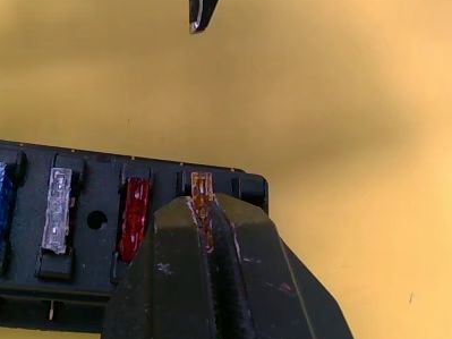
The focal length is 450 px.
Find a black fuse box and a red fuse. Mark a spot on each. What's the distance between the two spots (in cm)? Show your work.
Black fuse box: pixel (24, 286), depth ~ 10.9 cm
Red fuse: pixel (137, 185), depth ~ 11.9 cm
Difference across the image ~ 3.7 cm
Depth difference = 11.9 - 10.9 = 1.0 cm
Total distance = sqrt(difference across the image**2 + depth difference**2) = sqrt(3.7**2 + 1.0**2) = 3.8 cm
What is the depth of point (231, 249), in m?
0.072
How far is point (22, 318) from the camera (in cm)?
11.7
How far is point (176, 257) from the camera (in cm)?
7.0
